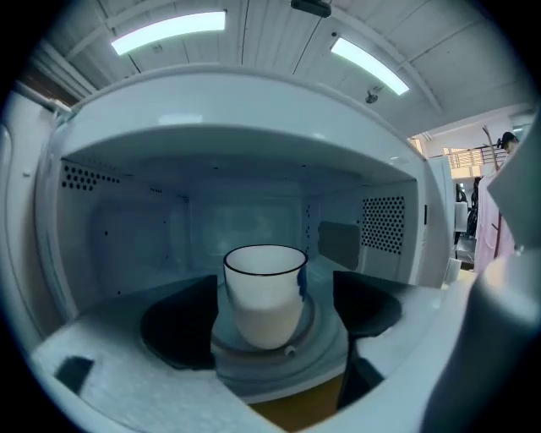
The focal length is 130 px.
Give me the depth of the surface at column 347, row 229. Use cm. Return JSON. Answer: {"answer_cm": 18.4}
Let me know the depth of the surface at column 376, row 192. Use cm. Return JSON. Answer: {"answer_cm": 13.2}
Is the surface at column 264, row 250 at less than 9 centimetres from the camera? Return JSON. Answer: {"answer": false}
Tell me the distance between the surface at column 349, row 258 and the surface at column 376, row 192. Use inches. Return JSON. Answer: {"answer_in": 4.2}
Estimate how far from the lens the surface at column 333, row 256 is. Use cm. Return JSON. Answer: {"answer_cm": 21.7}
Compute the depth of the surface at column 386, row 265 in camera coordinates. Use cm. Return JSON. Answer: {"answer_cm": 11.6}
